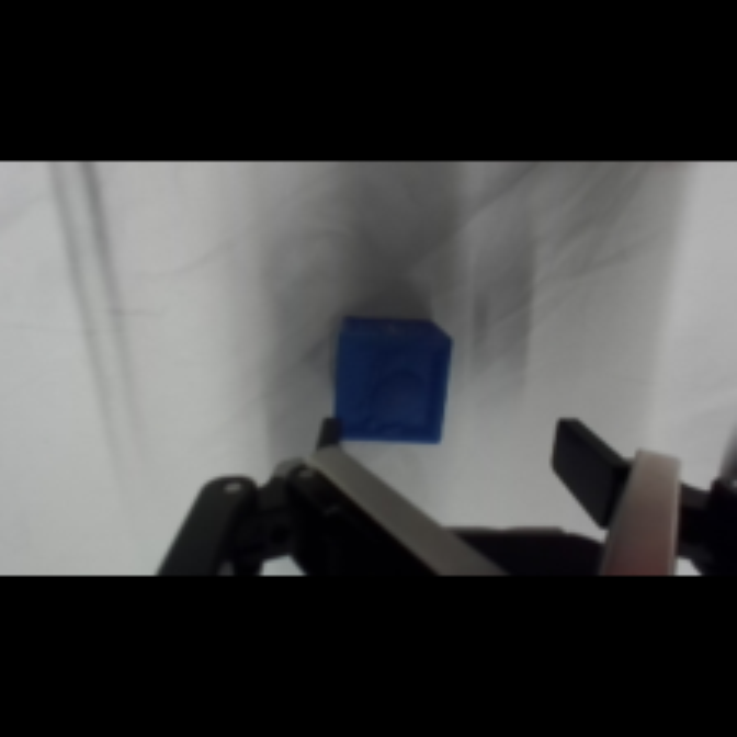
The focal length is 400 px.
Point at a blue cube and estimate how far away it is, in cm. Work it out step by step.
Location: (393, 380)
Edge pixels: (338, 377), (447, 383)
Span in pixels = √((447 - 338)² + (383 - 377)²) = 109 px
True span ≈ 5.4 cm
Distance = focal length · true span / span in pixels = 400 · 5.4 / 109 = 19.8 cm
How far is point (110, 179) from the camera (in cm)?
21.1
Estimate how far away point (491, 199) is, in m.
0.220
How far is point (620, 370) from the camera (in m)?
0.249
